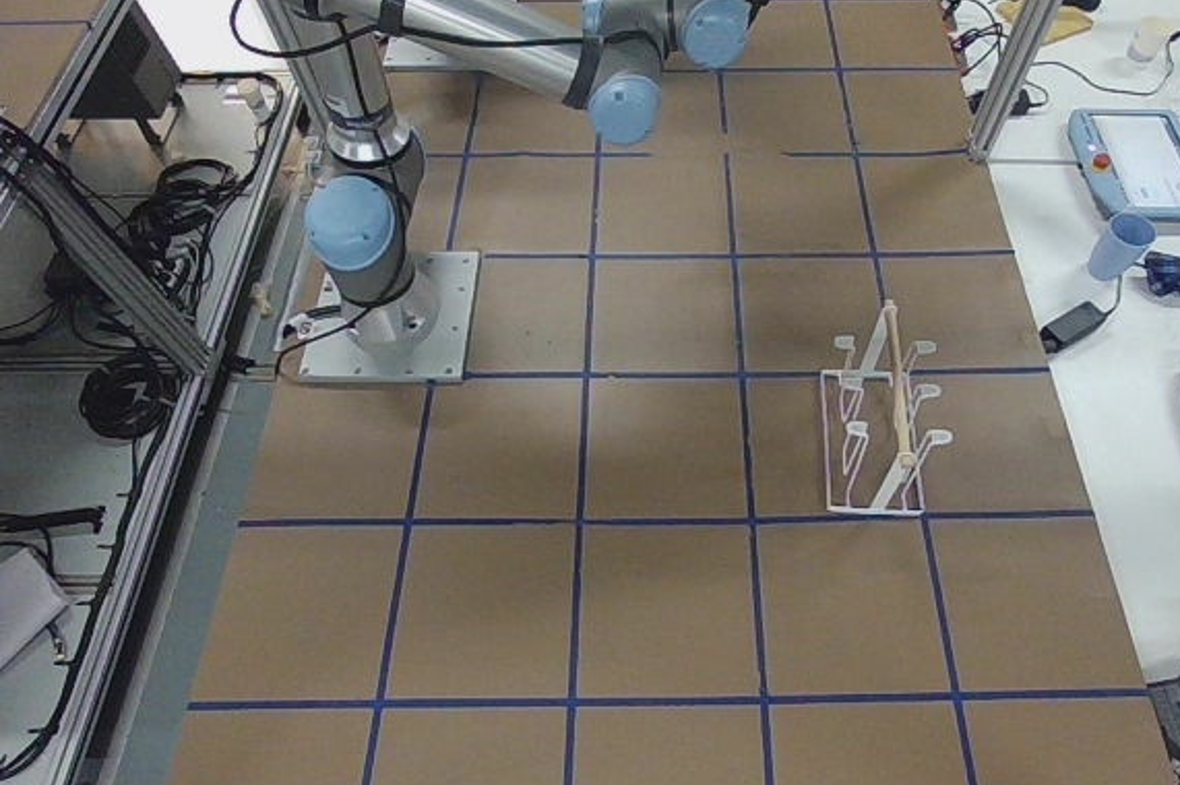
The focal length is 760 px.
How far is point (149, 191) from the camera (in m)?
2.267
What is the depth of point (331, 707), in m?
0.944
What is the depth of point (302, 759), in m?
0.914
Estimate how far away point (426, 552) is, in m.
1.042
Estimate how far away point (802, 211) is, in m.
1.347
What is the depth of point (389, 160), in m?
1.076
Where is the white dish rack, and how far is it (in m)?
(879, 451), 1.107 m
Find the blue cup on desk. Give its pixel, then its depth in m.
(1125, 238), 1.302 m
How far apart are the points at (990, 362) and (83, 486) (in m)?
1.996
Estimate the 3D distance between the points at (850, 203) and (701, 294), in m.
0.337
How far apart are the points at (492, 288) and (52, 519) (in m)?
1.313
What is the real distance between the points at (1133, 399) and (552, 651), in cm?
99.9
